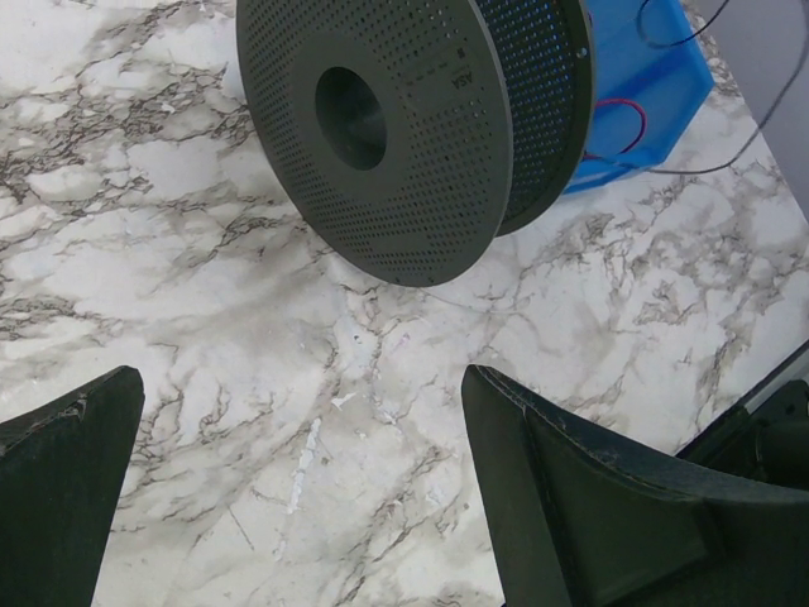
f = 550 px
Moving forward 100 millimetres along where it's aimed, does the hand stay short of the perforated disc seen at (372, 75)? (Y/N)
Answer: Y
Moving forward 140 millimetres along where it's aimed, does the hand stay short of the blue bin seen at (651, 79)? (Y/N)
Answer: Y
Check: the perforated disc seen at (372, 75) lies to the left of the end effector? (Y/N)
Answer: N
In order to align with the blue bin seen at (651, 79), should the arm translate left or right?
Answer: right
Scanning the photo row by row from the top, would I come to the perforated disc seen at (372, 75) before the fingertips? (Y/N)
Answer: Y
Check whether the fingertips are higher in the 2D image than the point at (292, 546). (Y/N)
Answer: Y
